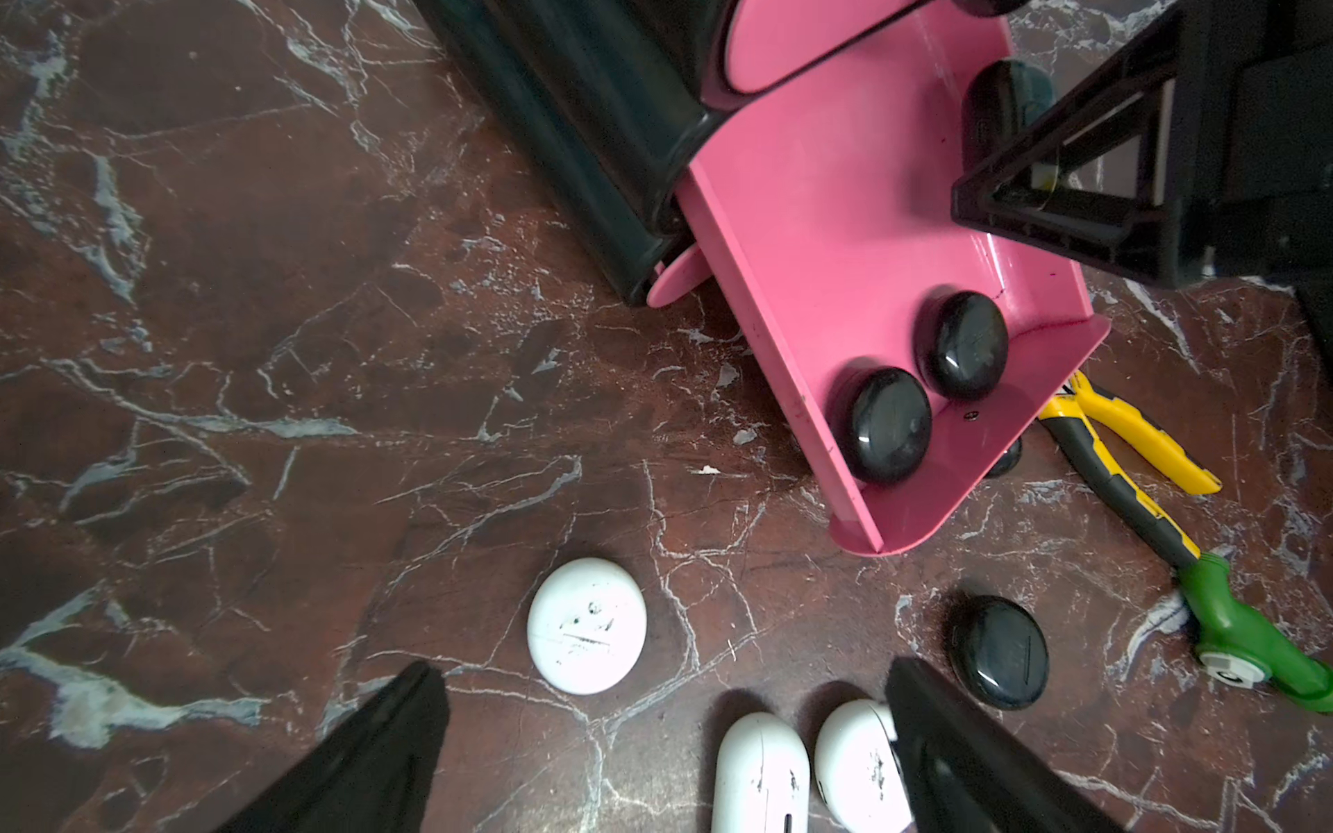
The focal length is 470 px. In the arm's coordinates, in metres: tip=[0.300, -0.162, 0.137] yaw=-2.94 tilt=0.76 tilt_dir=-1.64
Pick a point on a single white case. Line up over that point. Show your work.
Single white case: pixel (584, 626)
Going straight down, the gripper lands at: (605, 612)
Gap right in the image: about -0.008 m
Gap up in the image: about -0.004 m
Image right, in the arm's axes = (cos(yaw), sin(yaw)) = (cos(-2.94), sin(-2.94)) = (-0.980, -0.200)
Image up, in the arm's axes = (-sin(yaw), cos(yaw)) = (0.200, -0.980)
Move = gap right * image right + gap up * image up = -0.008 * (-0.980, -0.200) + (-0.004) * (0.200, -0.980) = (0.007, 0.006) m
New position = tip + move = (0.300, -0.162) + (0.007, 0.006) = (0.307, -0.156) m
Distance to move = sqrt(0.007^2 + 0.006^2) = 0.009 m
Already lined up (within 0.02 m)? 0.009 < 0.02, so yes
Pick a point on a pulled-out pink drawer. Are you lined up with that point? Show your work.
Pulled-out pink drawer: pixel (831, 216)
Going straight down, the gripper lands at: (605, 612)
Gap right in the image: about 0.090 m
Gap up in the image: about 0.156 m
Image right, in the arm's axes = (cos(yaw), sin(yaw)) = (cos(-2.94), sin(-2.94)) = (-0.980, -0.200)
Image up, in the arm's axes = (-sin(yaw), cos(yaw)) = (0.200, -0.980)
Move = gap right * image right + gap up * image up = 0.090 * (-0.980, -0.200) + 0.156 * (0.200, -0.980) = (-0.057, -0.171) m
New position = tip + move = (0.300, -0.162) + (-0.057, -0.171) = (0.243, -0.333) m
Distance to move = sqrt((-0.057)^2 + (-0.171)^2) = 0.180 m
Lined up (within 0.02 m)? 0.180 >= 0.02, so no
